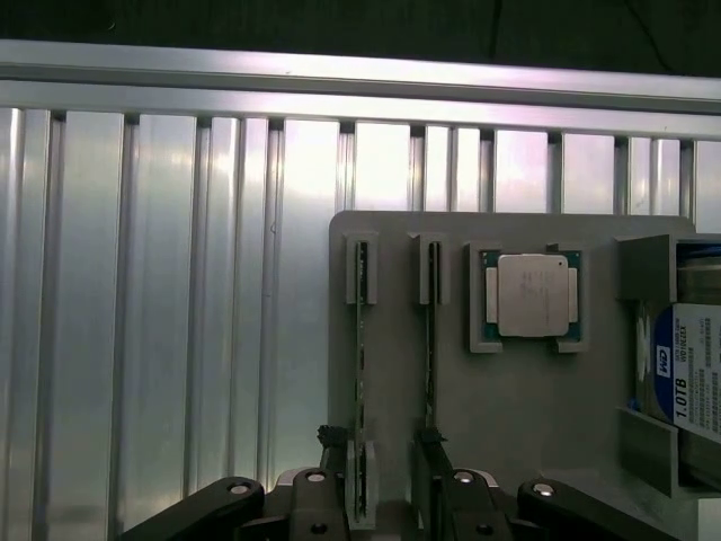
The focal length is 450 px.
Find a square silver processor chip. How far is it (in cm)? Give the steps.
Position in the image: (532, 301)
Opposite edges: (532, 254), (532, 336)
Apparent span = 336 - 254 = 82 px
Actual span: about 4.3 cm
Distance from the camera = focal length * actual span / apparent span = 450 * 4.3 / 82 = 23.6 cm
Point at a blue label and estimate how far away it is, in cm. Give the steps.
Position in the image: (661, 344)
Opposite edges: (662, 409), (663, 312)
Apparent span = sqrt((663 - 662)^2 + (409 - 312)^2) = 97 px
Actual span: about 4.9 cm
Distance from the camera = focal length * actual span / apparent span = 450 * 4.9 / 97 = 22.7 cm
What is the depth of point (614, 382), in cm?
24.4
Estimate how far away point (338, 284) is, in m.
0.24
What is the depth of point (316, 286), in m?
0.24
